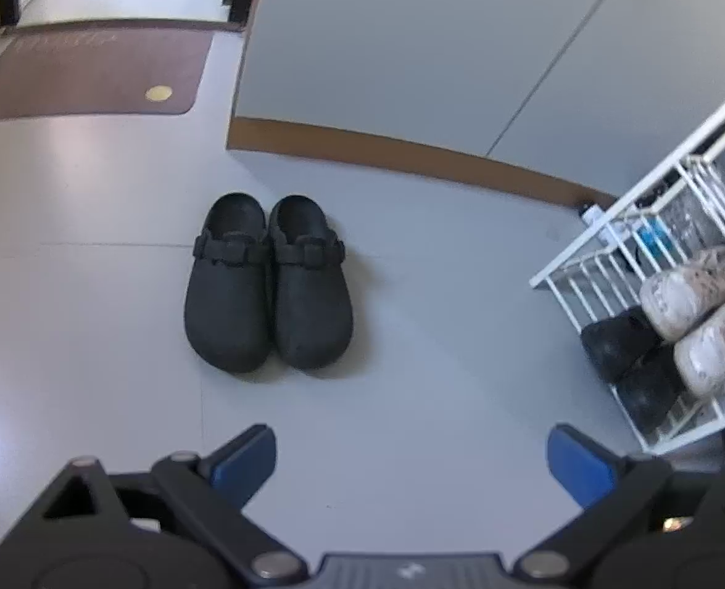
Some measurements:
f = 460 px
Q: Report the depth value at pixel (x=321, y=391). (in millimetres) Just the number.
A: 613
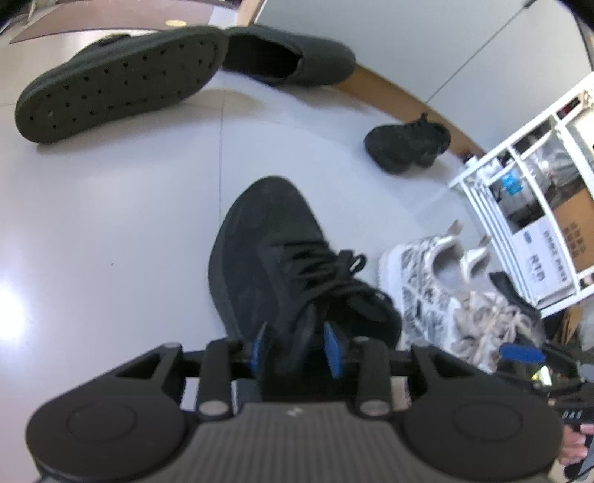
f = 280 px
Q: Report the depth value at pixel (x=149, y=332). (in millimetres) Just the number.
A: 205
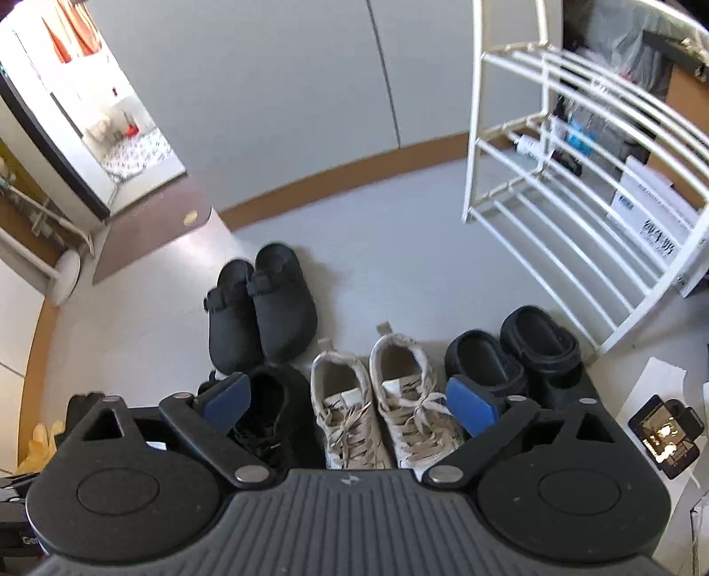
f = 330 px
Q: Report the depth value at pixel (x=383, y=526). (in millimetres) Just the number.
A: 43
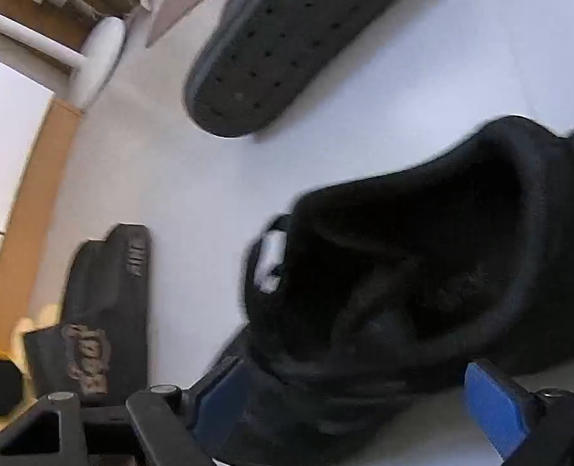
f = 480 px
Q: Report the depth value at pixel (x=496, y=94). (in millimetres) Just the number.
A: 290
